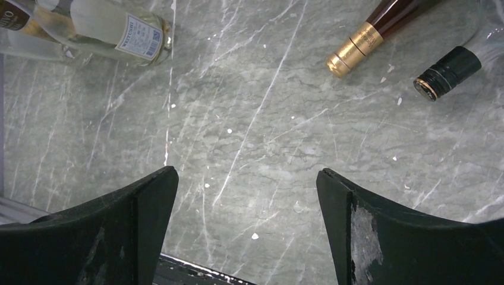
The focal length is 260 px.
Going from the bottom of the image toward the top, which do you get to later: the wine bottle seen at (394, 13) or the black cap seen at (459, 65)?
the wine bottle

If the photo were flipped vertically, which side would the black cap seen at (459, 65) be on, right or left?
right

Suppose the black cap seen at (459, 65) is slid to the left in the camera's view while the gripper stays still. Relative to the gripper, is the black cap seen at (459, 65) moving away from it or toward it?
toward it

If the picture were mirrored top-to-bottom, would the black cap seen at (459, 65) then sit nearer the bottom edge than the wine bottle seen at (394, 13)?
no

